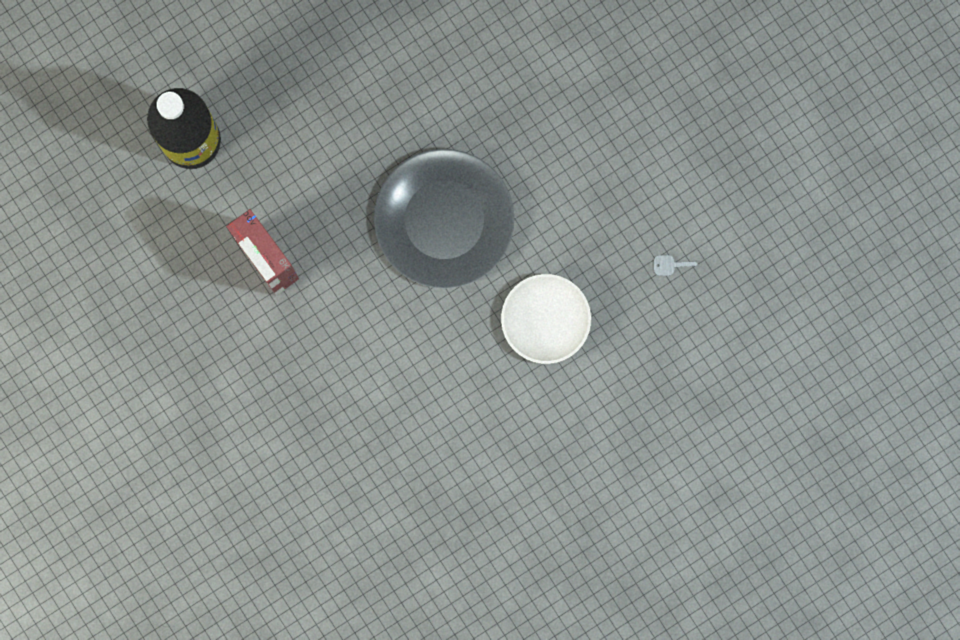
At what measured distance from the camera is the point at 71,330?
13.610ft

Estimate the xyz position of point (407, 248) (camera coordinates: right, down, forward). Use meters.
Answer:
(-0.092, -0.091, 4.150)

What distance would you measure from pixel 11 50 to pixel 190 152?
0.32 metres

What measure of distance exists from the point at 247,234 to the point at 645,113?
0.56 m

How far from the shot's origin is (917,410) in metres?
4.14

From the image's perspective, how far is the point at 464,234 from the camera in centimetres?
415.6

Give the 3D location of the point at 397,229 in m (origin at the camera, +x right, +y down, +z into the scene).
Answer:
(-0.105, -0.115, 4.152)

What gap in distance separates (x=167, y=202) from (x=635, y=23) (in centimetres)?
64.1

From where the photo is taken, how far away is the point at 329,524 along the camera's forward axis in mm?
4129

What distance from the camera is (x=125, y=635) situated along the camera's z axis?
411.6cm

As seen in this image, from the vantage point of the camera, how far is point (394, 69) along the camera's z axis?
417.8 centimetres

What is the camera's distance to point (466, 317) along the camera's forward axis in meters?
4.15

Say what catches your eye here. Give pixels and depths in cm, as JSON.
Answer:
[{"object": "bottle", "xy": [184, 128], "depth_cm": 394.3}, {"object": "box", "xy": [263, 252], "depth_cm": 397.8}]

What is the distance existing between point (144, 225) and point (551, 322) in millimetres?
533

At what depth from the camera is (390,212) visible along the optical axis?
4.15 m
